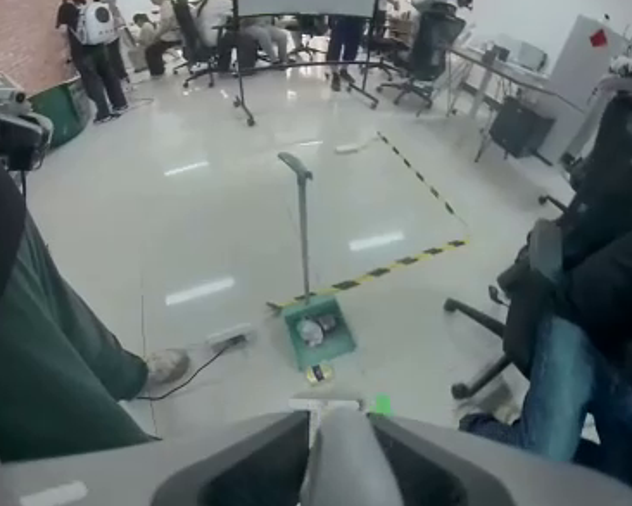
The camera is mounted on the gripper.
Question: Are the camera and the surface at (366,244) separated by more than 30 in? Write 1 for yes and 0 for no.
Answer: 1

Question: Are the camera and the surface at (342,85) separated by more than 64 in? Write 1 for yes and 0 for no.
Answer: 1

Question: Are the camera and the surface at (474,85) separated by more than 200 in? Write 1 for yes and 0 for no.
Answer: 0

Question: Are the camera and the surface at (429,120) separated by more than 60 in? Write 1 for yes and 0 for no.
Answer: 1

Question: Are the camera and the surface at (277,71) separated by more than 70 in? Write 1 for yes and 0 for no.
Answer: 1

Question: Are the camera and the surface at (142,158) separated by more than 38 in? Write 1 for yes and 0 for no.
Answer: 1

